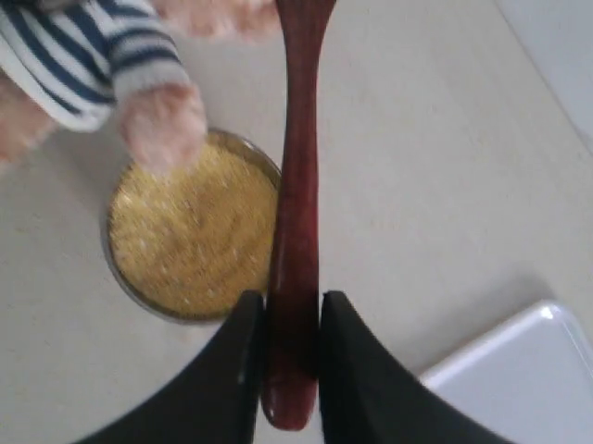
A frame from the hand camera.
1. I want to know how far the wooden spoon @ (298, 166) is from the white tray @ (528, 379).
Around 16.6 inches.
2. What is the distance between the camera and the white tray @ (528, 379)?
Around 16.9 inches.
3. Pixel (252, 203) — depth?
Around 14.1 inches.
